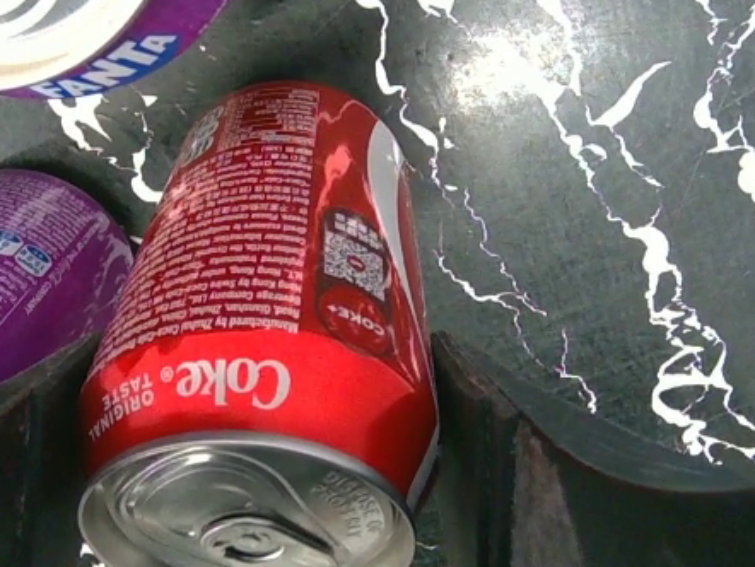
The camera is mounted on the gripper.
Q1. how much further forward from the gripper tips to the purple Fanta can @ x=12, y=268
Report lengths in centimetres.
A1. 2.0 centimetres.

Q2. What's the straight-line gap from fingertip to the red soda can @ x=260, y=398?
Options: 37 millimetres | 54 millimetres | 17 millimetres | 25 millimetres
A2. 54 millimetres

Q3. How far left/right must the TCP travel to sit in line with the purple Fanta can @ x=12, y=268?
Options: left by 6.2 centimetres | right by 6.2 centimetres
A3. left by 6.2 centimetres

